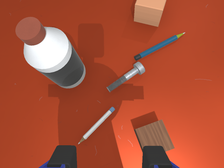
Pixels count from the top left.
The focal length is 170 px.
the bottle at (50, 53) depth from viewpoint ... 21.6cm
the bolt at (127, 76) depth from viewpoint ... 30.6cm
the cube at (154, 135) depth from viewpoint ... 25.0cm
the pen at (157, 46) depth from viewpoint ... 32.5cm
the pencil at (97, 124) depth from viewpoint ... 29.6cm
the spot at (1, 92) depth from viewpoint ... 33.5cm
